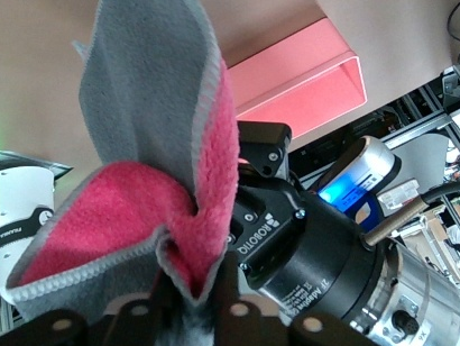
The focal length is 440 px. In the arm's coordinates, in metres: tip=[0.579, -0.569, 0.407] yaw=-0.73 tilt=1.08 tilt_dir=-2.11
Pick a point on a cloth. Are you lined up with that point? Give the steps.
Cloth: pixel (150, 211)
Spot straight below the gripper: above the picture
Gap right in the picture: about -0.009 m
Gap up in the picture: about 0.023 m, after correcting for the viewing angle (in raw pixels, the point is below the landing spot)
Picture right, in the arm's axes = (cos(yaw), sin(yaw)) = (cos(-0.73), sin(-0.73)) = (0.745, -0.667)
Picture up, in the arm's axes = (-sin(yaw), cos(yaw)) = (0.667, 0.745)
Move = gap right * picture right + gap up * picture up = -0.009 * (0.745, -0.667) + 0.023 * (0.667, 0.745) = (0.009, 0.023) m
New position = tip + move = (0.579, -0.569) + (0.009, 0.023) = (0.588, -0.546) m
Length of the move = sqrt(0.009^2 + 0.023^2) = 0.025 m
Lined up (within 0.02 m)? 0.025 >= 0.02, so no
